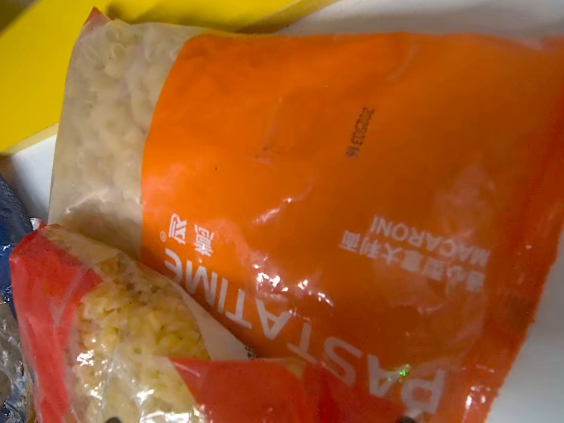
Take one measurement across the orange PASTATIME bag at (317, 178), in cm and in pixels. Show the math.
Physical size ≈ 23.7 cm
Edge pixels: (65, 101), (556, 251)
Size in pixels = √((556 − 65)² + (251 − 101)²) = 513 px
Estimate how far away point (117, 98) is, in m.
0.177
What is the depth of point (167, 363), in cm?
11.3
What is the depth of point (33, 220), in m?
0.316
